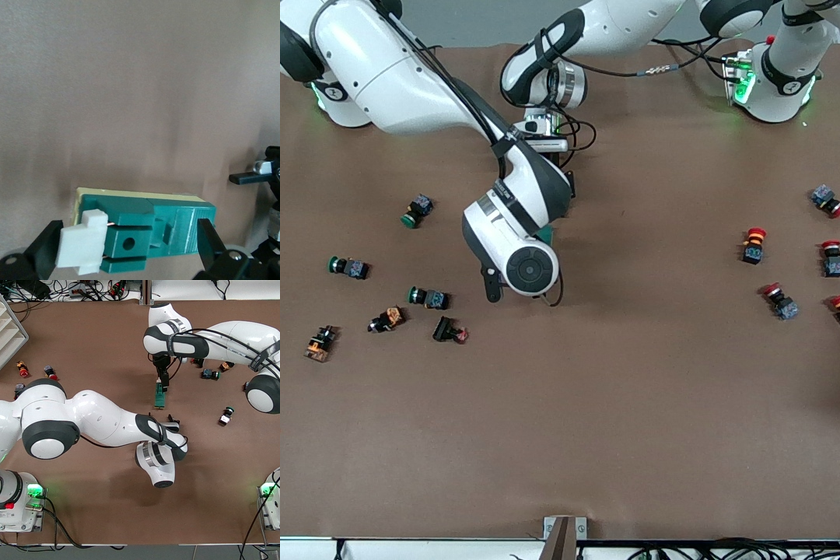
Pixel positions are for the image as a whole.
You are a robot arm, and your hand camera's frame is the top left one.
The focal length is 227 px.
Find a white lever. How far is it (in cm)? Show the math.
Pixel: (83, 243)
Edges: (78, 267), (87, 210)
Size in the image = sqrt((87 - 78)**2 + (267 - 210)**2) = 58 px
Actual size ~ 3.2 cm
Distance = focal length * actual size / size in the image = 227 * 3.2 / 58 = 12.5 cm
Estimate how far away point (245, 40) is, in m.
0.233
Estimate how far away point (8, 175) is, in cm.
15.5
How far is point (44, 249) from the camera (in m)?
0.120
